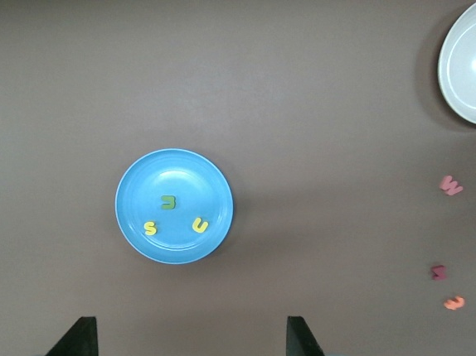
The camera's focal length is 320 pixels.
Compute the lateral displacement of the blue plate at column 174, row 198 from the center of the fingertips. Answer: My estimate is 5.7 cm to the left.
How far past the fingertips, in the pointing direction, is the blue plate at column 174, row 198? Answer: Approx. 39.2 cm.
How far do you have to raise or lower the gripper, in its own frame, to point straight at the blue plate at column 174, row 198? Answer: Go 3.5 cm up.
